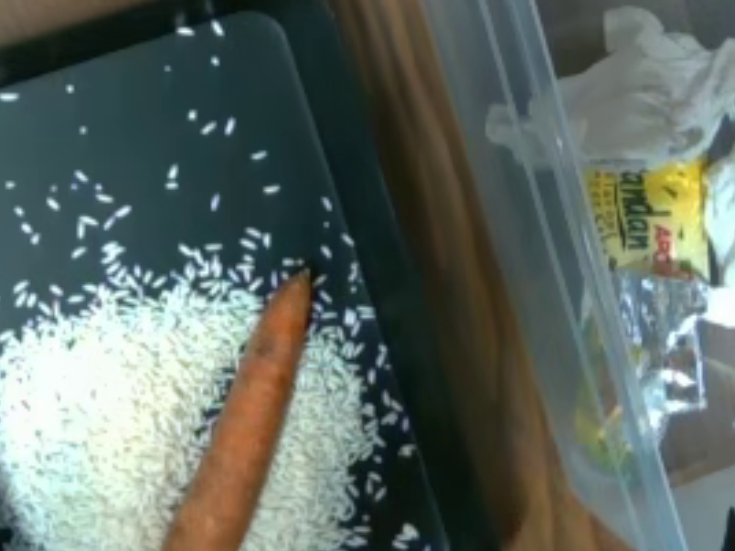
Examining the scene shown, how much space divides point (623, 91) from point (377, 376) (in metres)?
0.145

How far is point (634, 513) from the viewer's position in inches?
12.87

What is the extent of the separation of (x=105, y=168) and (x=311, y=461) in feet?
0.465

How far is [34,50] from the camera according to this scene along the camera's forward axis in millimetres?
297

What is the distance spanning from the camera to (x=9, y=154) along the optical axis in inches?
12.24

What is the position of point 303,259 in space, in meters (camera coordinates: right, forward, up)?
(-0.026, 0.348, 0.007)

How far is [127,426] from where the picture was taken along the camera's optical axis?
0.338 metres

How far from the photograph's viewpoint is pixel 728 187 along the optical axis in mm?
346

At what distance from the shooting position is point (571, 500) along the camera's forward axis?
1.323 feet

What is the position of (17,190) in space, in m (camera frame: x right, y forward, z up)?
(-0.128, 0.314, 0.031)

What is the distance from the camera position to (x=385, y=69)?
348mm

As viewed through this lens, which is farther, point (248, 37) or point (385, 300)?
point (385, 300)

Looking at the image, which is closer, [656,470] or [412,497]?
[656,470]

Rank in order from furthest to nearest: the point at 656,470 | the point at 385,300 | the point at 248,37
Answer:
the point at 385,300, the point at 248,37, the point at 656,470

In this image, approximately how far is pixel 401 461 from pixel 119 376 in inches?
4.78

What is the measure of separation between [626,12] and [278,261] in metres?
0.163

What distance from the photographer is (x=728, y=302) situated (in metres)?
0.372

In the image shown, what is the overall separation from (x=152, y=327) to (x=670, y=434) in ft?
0.766

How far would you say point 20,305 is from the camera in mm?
321

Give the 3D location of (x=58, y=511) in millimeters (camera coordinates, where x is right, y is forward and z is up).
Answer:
(-119, 337, -90)

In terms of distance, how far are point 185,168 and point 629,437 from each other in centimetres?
18.2

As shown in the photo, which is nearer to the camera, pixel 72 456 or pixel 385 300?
pixel 72 456

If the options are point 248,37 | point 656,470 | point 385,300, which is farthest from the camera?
point 385,300
